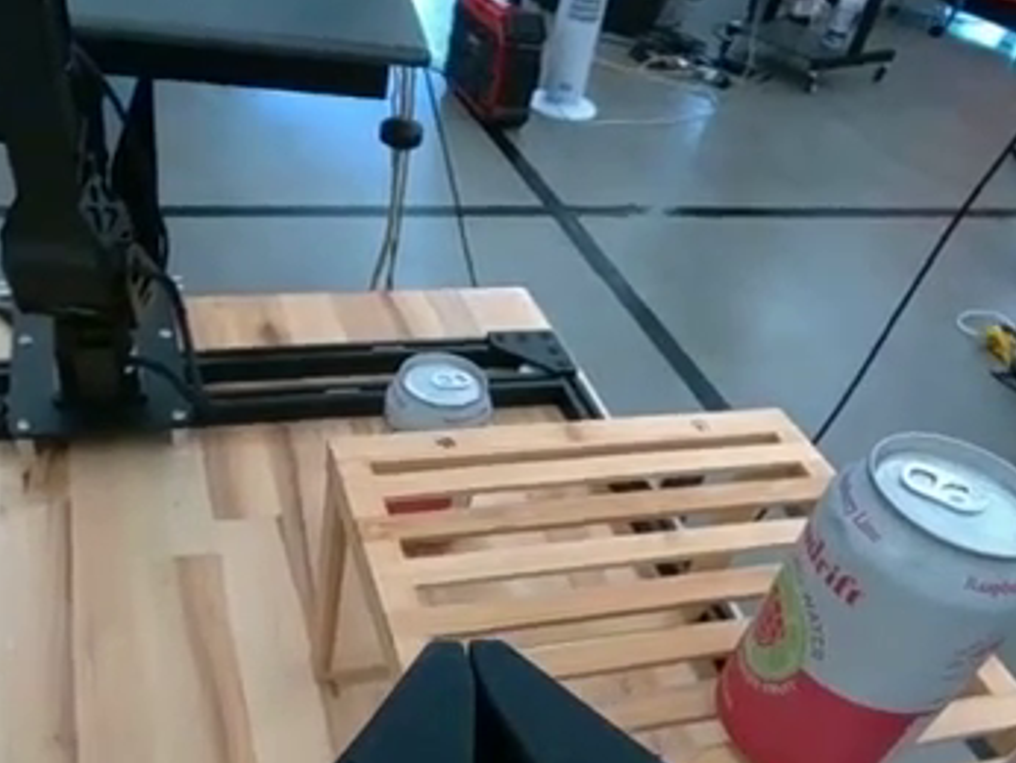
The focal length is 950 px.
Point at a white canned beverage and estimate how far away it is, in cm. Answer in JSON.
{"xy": [917, 567], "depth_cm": 26.9}
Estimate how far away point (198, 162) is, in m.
3.100
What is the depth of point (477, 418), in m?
0.578
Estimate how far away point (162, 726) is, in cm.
52.6
